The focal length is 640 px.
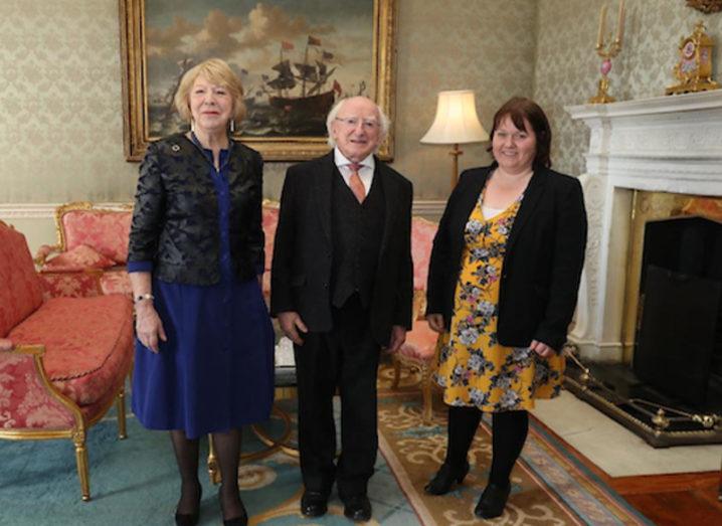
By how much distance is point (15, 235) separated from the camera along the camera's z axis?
3086 mm

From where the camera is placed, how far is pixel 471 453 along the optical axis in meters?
2.77

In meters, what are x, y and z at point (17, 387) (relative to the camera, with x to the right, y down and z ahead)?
(-1.20, 0.43, 2.23)

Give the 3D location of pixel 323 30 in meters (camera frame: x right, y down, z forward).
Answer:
(-0.27, -1.68, 4.61)

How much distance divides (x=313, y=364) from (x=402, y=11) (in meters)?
3.46

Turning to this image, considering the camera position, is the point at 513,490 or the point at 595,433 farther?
the point at 595,433

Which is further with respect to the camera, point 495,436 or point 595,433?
point 595,433

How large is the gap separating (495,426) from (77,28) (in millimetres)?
3874

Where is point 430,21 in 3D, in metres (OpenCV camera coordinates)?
(0.52, -1.80, 4.78)

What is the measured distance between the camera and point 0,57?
4.27m

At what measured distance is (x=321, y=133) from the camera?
471 cm

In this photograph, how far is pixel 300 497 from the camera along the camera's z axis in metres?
2.36

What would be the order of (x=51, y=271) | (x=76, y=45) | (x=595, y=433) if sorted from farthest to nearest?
(x=76, y=45) > (x=51, y=271) > (x=595, y=433)

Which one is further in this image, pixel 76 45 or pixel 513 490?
pixel 76 45

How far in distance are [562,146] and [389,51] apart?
4.66 ft

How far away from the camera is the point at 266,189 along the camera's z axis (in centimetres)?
479

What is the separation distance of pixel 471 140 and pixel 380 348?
8.18 feet

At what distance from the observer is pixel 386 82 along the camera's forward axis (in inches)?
186

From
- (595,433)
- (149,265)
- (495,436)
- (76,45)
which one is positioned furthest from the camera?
(76,45)

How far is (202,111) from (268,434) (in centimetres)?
161

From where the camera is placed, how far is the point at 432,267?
2.20 metres

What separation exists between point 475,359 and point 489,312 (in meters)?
0.17

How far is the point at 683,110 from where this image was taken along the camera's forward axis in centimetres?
313
